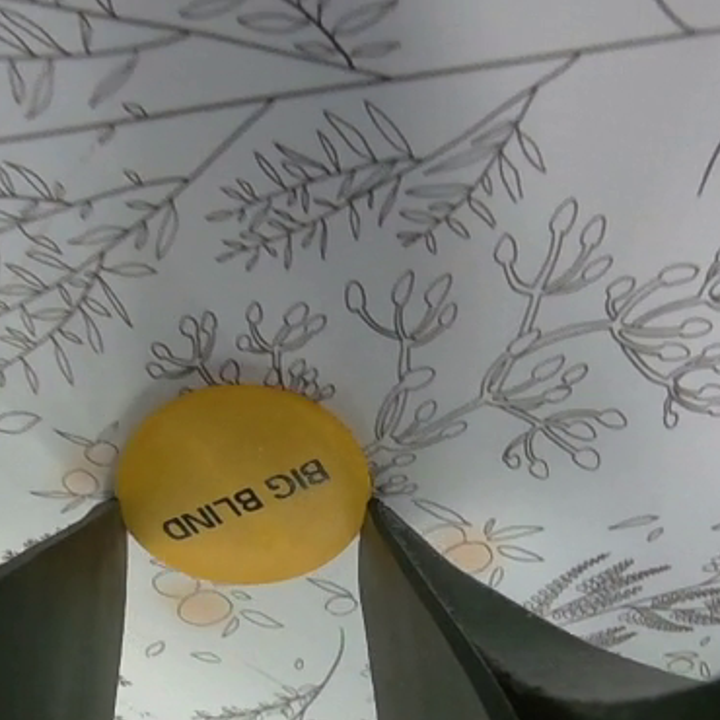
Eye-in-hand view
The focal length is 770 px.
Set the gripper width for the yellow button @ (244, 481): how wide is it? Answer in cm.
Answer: It's about 4.7 cm across.
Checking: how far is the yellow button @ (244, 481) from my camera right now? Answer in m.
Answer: Looks like 0.139 m.
